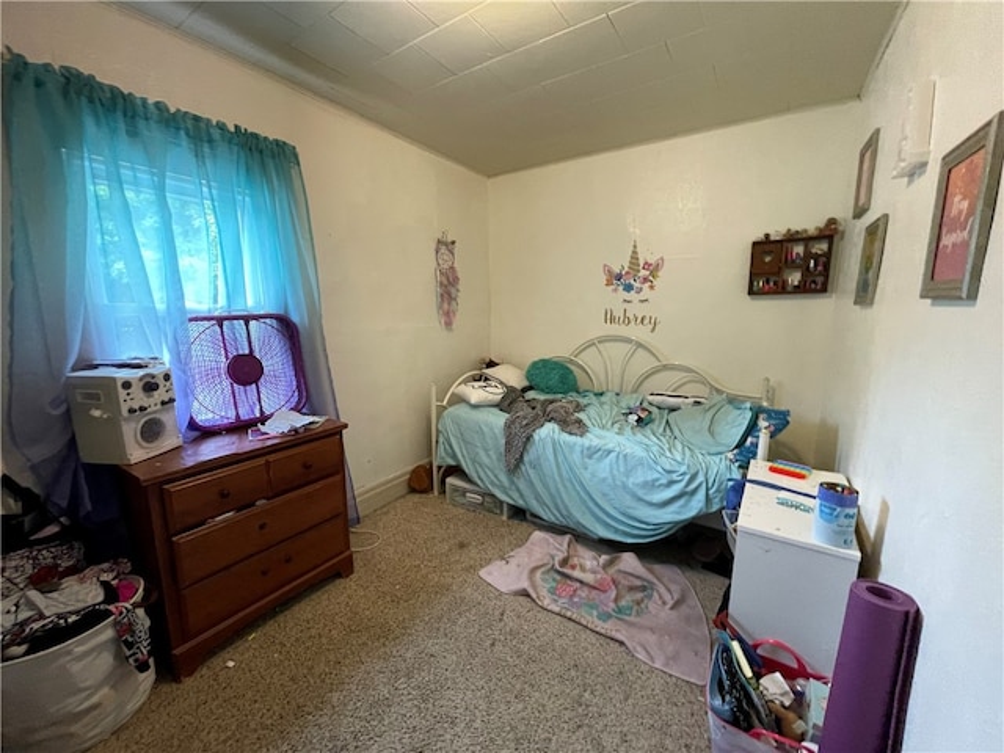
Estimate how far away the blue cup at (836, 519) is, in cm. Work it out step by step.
Endpoints: (839, 482), (833, 546)
Actual size ≈ 18.3 cm
Apparent size = sqrt((839 - 833)^2 + (546 - 482)^2) = 64 px
Focal length ≈ 410 px
Depth = focal length * actual size / apparent size = 410 * 18.3 / 64 = 117.2 cm
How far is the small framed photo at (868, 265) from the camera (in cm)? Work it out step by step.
Endpoints: (879, 215), (865, 307)
Actual size ≈ 35.0 cm
Apparent size = sqrt((879 - 865)^2 + (307 - 215)^2) = 93 px
Depth = focal length * actual size / apparent size = 410 * 35.0 / 93 = 154.3 cm
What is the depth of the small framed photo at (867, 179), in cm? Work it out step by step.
Endpoints: (871, 131), (860, 218)
Actual size ≈ 38.5 cm
Apparent size = sqrt((871 - 860)^2 + (218 - 131)^2) = 88 px
Depth = focal length * actual size / apparent size = 410 * 38.5 / 88 = 179.4 cm
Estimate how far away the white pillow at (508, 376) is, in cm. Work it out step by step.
Endpoints: (485, 368), (526, 386)
Actual size ≈ 34.1 cm
Apparent size = sqrt((526 - 485)^2 + (386 - 368)^2) = 45 px
Depth = focal length * actual size / apparent size = 410 * 34.1 / 45 = 310.7 cm
